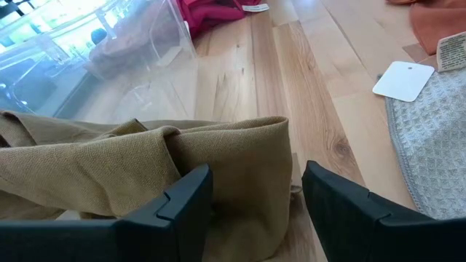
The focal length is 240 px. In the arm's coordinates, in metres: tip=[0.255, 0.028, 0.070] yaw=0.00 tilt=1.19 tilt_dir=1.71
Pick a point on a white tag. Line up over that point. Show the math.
White tag: pixel (403, 80)
Spot straight below the gripper: (290, 243)
Error right in the picture ≈ 0.129 m
Error up in the picture ≈ 0.122 m
Picture right, in the arm's axes = (cos(yaw), sin(yaw)) = (cos(0.00), sin(0.00)) = (1.000, 0.000)
Picture up, in the arm's axes = (-sin(yaw), cos(yaw)) = (0.000, 1.000)
Move = error right · picture right + error up · picture up = 0.129 · (1.000, 0.000) + 0.122 · (0.000, 1.000) = (0.129, 0.122) m
Target = tip + move = (0.255, 0.028) + (0.129, 0.122) = (0.384, 0.150) m
Length of the move = √(0.129² + 0.122²) = 0.178 m
Lined up to begin with (within 0.02 m)? 0.178 ≥ 0.02, so no
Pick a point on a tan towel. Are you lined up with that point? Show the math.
Tan towel: pixel (95, 168)
Spot straight below the gripper: (290, 243)
Error right in the picture ≈ -0.081 m
Error up in the picture ≈ 0.010 m
Picture right, in the arm's axes = (cos(yaw), sin(yaw)) = (cos(0.00), sin(0.00)) = (1.000, 0.000)
Picture up, in the arm's axes = (-sin(yaw), cos(yaw)) = (0.000, 1.000)
Move = error right · picture right + error up · picture up = -0.081 · (1.000, 0.000) + 0.010 · (0.000, 1.000) = (-0.081, 0.010) m
Target = tip + move = (0.255, 0.028) + (-0.081, 0.010) = (0.174, 0.038) m
Length of the move = √((-0.081)² + 0.010²) = 0.082 m
Lined up (within 0.02 m)? 0.082 ≥ 0.02, so no
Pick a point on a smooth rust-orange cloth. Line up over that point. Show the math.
Smooth rust-orange cloth: pixel (437, 15)
Spot straight below the gripper: (290, 243)
Error right in the picture ≈ 0.198 m
Error up in the picture ≈ 0.200 m
Picture right, in the arm's axes = (cos(yaw), sin(yaw)) = (cos(0.00), sin(0.00)) = (1.000, 0.000)
Picture up, in the arm's axes = (-sin(yaw), cos(yaw)) = (0.000, 1.000)
Move = error right · picture right + error up · picture up = 0.198 · (1.000, 0.000) + 0.200 · (0.000, 1.000) = (0.198, 0.200) m
Target = tip + move = (0.255, 0.028) + (0.198, 0.200) = (0.453, 0.228) m
Length of the move = √(0.198² + 0.200²) = 0.281 m
Lined up to begin with (within 0.02 m)? 0.281 ≥ 0.02, so no
